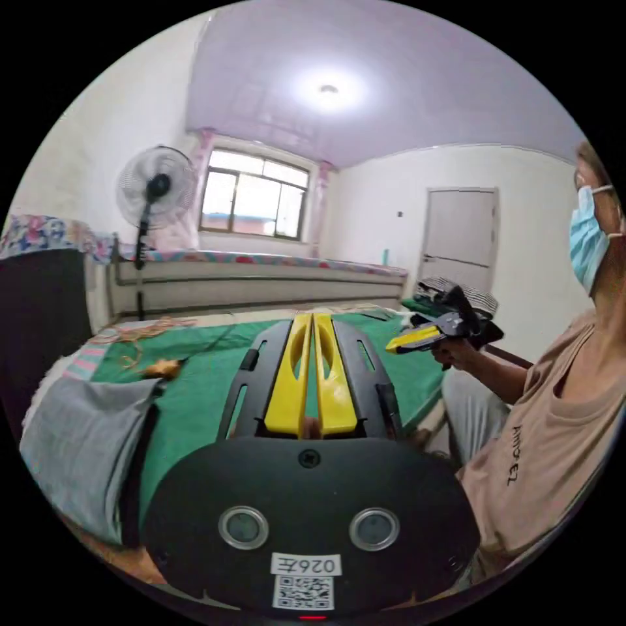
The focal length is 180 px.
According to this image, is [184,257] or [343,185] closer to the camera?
[184,257]

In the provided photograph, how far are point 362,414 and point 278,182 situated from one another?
13.867 feet

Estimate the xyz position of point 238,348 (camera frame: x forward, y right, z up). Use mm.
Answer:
(653, -291, -110)

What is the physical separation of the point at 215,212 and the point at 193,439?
11.963ft

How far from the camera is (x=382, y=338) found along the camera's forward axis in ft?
2.89

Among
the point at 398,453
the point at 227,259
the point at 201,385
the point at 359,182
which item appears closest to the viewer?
the point at 398,453

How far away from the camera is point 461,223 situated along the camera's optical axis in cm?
177.1

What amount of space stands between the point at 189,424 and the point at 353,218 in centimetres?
383.6

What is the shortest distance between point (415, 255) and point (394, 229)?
23.75 inches

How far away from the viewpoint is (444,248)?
6.677ft

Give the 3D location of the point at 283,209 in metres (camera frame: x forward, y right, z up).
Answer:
(3.388, -0.653, 2.272)

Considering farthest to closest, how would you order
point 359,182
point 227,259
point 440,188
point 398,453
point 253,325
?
point 359,182 > point 440,188 > point 227,259 > point 253,325 > point 398,453

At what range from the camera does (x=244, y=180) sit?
277.1 centimetres

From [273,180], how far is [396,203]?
2418 mm

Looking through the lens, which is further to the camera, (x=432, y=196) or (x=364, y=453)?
(x=432, y=196)

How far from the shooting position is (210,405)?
366 mm

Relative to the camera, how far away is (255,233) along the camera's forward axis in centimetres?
328.2

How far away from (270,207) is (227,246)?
3.921 feet

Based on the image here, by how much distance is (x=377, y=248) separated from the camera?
2.92m

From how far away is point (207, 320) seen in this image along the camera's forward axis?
2.759 ft

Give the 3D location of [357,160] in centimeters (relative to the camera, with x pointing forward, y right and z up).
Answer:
(288.8, 85.7, 326.3)

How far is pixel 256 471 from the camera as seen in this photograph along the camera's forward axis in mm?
42

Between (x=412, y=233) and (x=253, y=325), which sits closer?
(x=253, y=325)
